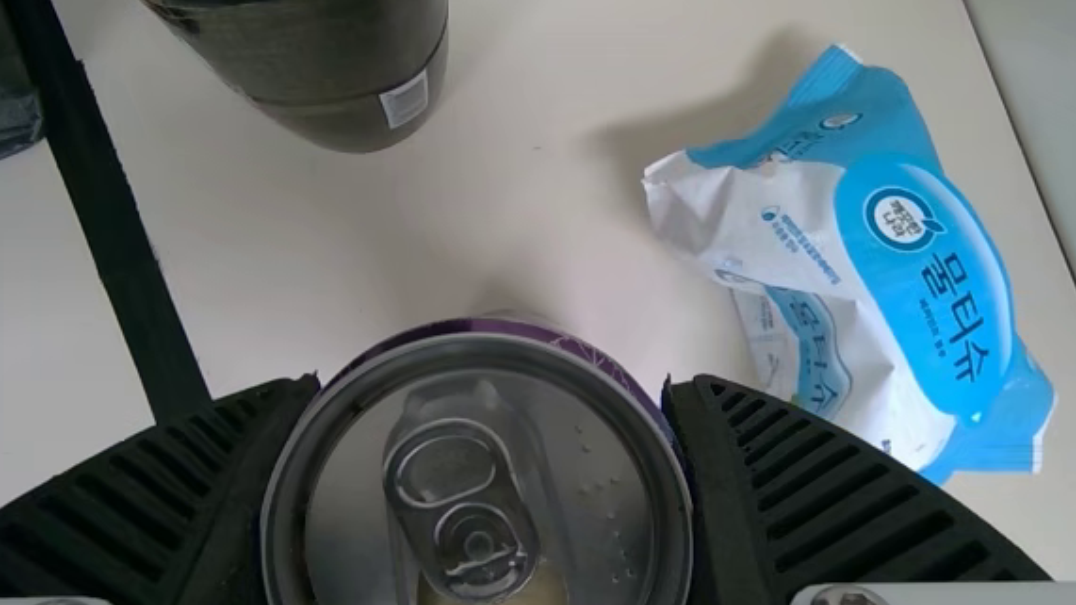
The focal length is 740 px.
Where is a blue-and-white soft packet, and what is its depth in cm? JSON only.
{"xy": [912, 276], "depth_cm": 19.5}
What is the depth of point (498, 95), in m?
0.256
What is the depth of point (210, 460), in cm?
9.6
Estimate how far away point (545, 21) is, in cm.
25.9
